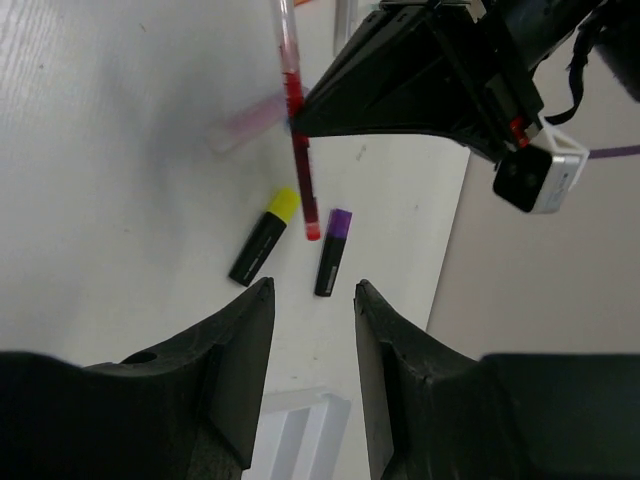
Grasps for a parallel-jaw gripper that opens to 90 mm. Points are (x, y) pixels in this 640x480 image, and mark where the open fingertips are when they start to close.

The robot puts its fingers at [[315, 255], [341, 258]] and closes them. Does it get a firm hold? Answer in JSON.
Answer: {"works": true}

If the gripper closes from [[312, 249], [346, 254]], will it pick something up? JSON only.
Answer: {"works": true}

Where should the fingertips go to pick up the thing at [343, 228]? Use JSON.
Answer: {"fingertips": [[312, 246], [347, 249]]}

